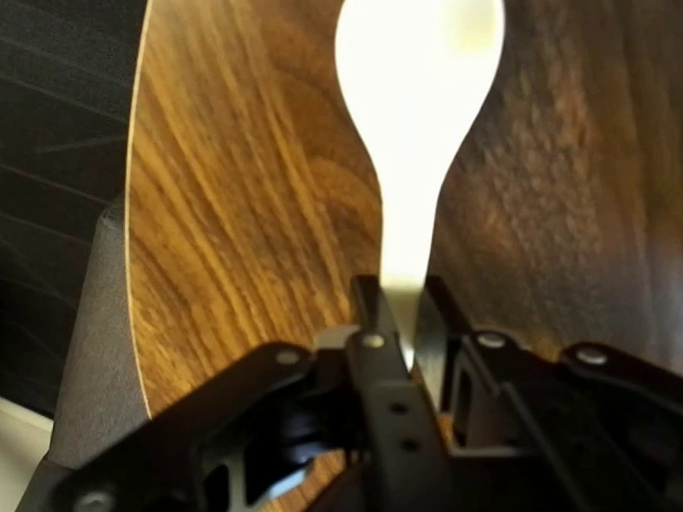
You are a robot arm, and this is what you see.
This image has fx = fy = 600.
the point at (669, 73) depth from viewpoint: 16 centimeters
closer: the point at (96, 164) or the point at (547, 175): The point at (547, 175)
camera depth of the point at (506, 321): 20 centimeters
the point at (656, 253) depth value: 19 centimeters
